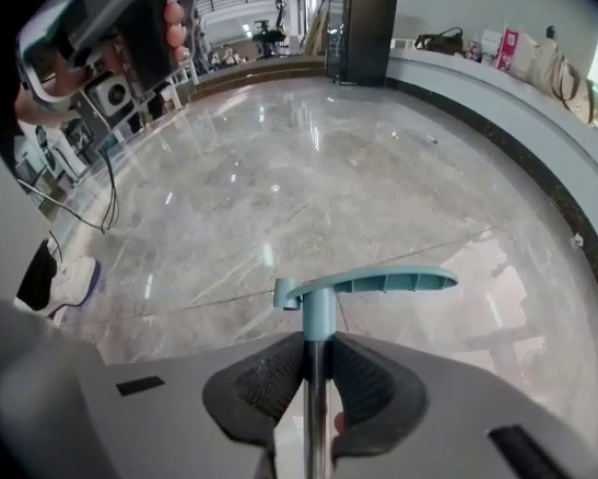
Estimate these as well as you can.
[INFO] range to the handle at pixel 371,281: 0.095 metres
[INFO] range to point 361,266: 0.178 metres
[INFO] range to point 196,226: 0.247 metres
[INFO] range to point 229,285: 0.184 metres
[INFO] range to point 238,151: 0.383 metres
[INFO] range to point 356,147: 0.342 metres
